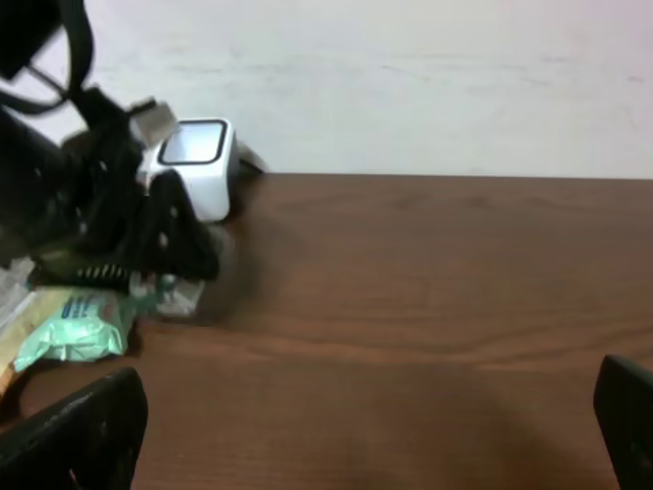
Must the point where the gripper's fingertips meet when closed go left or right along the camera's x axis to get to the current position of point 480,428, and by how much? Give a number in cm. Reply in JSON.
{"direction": "right", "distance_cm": 8.7}

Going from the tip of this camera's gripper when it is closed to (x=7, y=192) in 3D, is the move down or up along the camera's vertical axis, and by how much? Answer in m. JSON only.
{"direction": "up", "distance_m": 0.060}

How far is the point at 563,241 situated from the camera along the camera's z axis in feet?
1.410

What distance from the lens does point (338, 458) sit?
0.256 m

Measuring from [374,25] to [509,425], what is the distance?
446mm

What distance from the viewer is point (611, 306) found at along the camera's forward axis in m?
0.345

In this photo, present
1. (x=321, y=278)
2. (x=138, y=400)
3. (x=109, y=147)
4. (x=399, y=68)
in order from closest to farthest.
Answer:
1. (x=138, y=400)
2. (x=109, y=147)
3. (x=321, y=278)
4. (x=399, y=68)

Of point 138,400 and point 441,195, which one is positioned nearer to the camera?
point 138,400

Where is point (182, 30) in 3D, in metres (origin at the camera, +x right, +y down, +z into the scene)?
(-0.173, -0.261, 0.548)

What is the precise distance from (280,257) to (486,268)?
0.197m

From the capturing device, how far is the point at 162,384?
31.4cm

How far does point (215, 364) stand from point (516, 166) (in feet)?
1.480

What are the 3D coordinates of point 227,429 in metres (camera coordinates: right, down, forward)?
(-0.061, 0.115, 0.279)

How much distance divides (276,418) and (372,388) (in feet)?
0.213

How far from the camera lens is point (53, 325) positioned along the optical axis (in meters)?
0.322

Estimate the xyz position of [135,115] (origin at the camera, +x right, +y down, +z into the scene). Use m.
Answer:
(-0.124, -0.085, 0.298)

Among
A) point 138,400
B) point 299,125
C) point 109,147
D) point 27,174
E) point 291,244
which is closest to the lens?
point 138,400

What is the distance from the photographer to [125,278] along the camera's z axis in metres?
0.328

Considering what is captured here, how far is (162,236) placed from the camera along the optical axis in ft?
0.846

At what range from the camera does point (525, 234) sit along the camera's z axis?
0.447 meters

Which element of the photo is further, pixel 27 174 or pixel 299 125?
pixel 299 125

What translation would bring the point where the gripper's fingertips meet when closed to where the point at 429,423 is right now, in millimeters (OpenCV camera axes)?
(57, 77, 175)

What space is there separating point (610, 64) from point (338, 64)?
321 millimetres

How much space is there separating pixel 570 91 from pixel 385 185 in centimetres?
25.1

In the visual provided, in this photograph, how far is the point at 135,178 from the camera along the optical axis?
0.262 metres

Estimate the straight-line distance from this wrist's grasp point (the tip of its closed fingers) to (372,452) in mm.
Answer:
185

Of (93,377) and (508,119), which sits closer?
(93,377)
